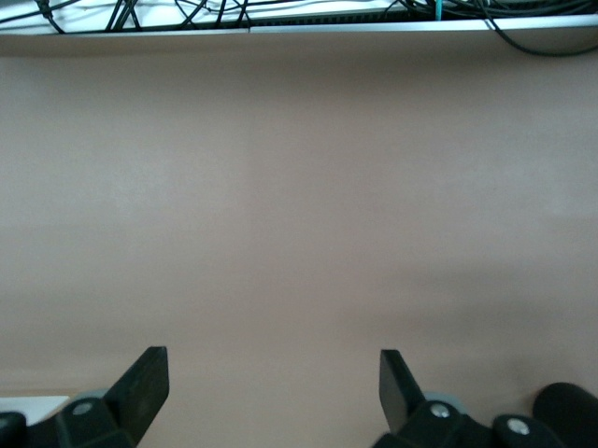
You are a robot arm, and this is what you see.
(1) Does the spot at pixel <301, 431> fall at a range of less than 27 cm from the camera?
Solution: No
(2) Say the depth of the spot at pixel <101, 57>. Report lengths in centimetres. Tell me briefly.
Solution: Looking through the camera, the spot at pixel <101, 57> is about 55.4 cm away.
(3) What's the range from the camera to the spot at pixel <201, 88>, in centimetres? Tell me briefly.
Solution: The spot at pixel <201, 88> appears at a camera distance of 55.2 cm.
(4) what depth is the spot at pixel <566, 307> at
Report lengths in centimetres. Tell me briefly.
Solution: Seen from the camera, the spot at pixel <566, 307> lies at a depth of 55.0 cm.
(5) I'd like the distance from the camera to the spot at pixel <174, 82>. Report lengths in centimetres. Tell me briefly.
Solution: The camera sees the spot at pixel <174, 82> at a depth of 55.2 cm.
